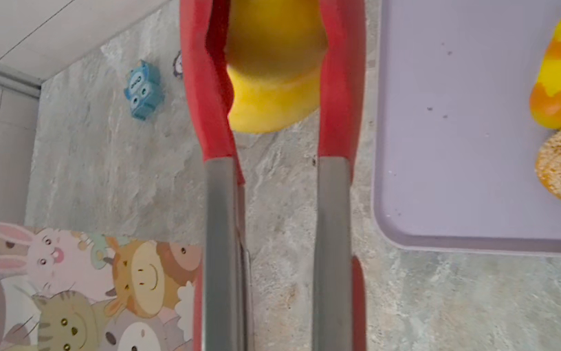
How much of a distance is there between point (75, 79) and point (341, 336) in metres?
0.804

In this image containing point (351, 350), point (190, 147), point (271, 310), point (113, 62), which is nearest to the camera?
point (351, 350)

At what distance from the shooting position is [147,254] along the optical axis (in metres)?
0.371

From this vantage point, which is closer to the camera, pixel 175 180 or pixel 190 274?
pixel 190 274

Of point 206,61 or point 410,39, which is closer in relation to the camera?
point 206,61

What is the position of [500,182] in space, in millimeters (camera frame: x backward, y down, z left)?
(-335, 5, -159)

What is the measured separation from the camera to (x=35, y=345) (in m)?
0.279

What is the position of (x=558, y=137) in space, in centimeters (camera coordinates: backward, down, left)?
(-29.1, -2.2, -17.5)

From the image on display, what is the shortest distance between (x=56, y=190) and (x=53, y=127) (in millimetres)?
117

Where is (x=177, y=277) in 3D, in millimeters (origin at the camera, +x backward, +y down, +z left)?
(-385, 79, 86)

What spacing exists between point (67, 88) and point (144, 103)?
10.36 inches

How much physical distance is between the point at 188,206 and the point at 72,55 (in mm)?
453

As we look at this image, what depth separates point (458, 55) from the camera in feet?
1.217

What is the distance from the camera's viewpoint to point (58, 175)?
2.447 feet

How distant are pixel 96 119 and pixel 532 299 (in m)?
0.620

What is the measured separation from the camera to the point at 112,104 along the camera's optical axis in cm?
68.7

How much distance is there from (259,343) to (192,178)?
0.645 ft

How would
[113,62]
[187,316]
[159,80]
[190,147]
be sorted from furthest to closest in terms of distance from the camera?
[113,62]
[159,80]
[190,147]
[187,316]

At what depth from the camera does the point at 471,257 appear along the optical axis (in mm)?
341

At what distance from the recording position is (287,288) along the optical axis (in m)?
0.434

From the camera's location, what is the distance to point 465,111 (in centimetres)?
36.0

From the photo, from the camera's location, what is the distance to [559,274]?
0.306 metres

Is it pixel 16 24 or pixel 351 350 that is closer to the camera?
pixel 351 350
